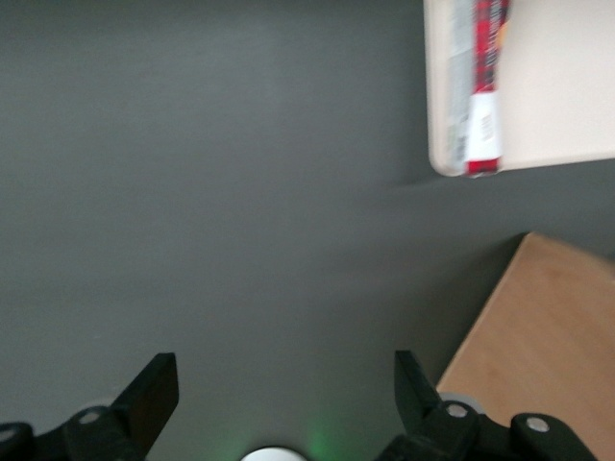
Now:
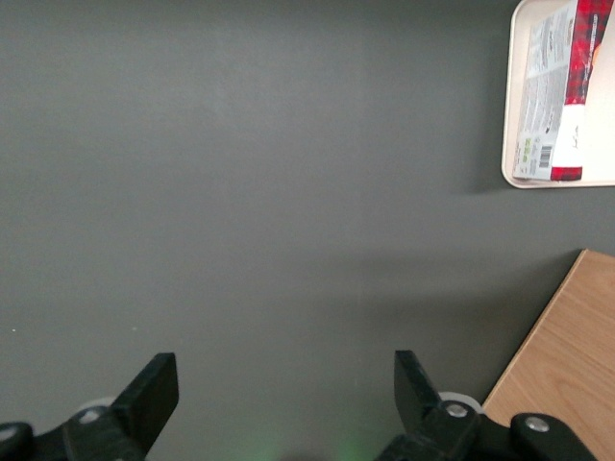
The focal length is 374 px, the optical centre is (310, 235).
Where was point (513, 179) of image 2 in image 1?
[443, 167]
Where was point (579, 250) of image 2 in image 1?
[523, 234]
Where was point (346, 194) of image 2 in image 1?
[273, 197]
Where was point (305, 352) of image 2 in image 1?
[256, 350]
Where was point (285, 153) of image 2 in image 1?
[206, 161]
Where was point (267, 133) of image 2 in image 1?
[185, 142]
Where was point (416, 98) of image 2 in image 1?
[332, 90]
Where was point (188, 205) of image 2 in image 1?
[122, 220]
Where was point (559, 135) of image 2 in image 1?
[473, 125]
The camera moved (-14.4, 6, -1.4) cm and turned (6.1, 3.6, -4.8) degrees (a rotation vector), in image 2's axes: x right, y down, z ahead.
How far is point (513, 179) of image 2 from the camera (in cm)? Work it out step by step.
Match in image 1: (443, 167)
Lens distortion: small
Without the rotation = (443, 167) rotated by (-6.1, -3.6, 4.8) degrees = (419, 218)
Shift in x = 419 - 513 = -94 px
Pixels from centre = 419 - 310 = 109 px
Depth = (focal length × move right - pixels from centre × move ahead) / shift = (374 × (-14.4) - 109 × (-1.4)) / (-94) = (-5385.6 - (-152.6)) / (-94) = -5233 / (-94) = 55.7 cm
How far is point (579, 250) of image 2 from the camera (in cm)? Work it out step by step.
Match in image 1: (523, 234)
Lens distortion: small
Without the rotation = (523, 234) rotated by (-6.1, -3.6, 4.8) degrees = (492, 290)
Shift in x = 492 - 579 = -87 px
Pixels from centre = 492 - 310 = 182 px
Depth = (focal length × move right - pixels from centre × move ahead) / shift = (374 × (-14.4) - 182 × (-1.4)) / (-87) = (-5385.6 - (-254.8)) / (-87) = -5130.8 / (-87) = 59.0 cm
